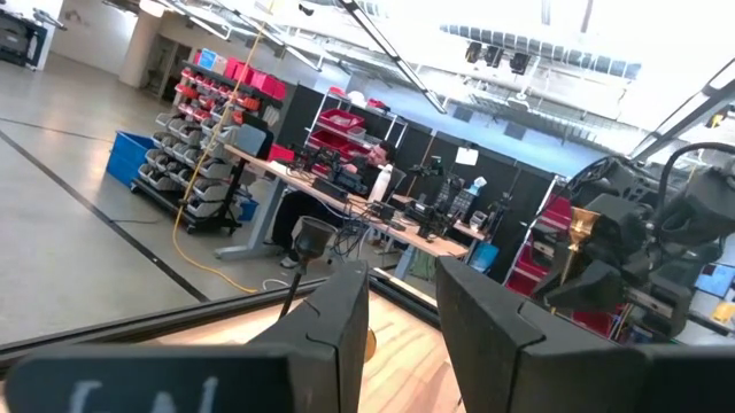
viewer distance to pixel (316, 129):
566 centimetres
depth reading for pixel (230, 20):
508 centimetres
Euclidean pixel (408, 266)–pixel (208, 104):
212 centimetres
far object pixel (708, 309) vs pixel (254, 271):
pixel (708, 309)
